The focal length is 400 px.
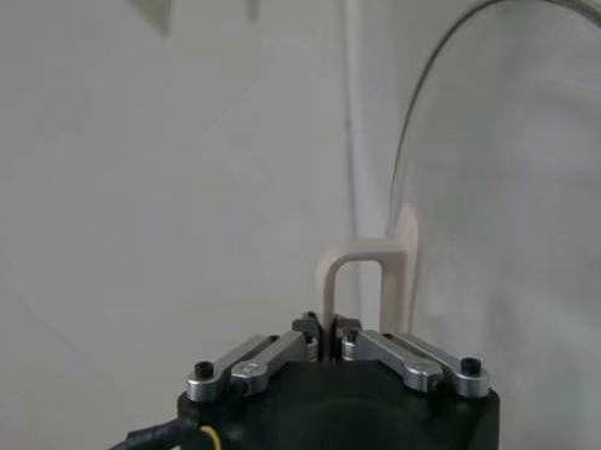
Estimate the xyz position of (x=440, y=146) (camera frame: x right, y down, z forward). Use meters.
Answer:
(0.101, -0.057, 0.291)

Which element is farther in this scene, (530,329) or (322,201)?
(322,201)

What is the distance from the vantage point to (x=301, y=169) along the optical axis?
0.549m

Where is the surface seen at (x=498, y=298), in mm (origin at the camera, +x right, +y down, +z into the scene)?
(118, 44, 237)

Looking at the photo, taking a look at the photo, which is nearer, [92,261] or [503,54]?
[503,54]

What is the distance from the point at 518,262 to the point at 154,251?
0.455 m

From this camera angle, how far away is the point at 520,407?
226mm

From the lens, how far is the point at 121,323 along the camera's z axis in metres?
0.555

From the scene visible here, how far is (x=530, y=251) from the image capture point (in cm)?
20.4

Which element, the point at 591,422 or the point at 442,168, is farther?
the point at 442,168

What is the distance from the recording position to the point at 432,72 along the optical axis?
288 millimetres

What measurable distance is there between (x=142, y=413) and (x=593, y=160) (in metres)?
0.626

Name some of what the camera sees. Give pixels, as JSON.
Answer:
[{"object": "cream handle", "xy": [361, 263]}]

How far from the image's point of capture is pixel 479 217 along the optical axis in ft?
0.816

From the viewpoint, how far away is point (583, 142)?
0.164 metres

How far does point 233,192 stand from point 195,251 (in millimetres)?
96

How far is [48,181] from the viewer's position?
20.13 inches

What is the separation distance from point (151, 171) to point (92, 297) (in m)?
0.190
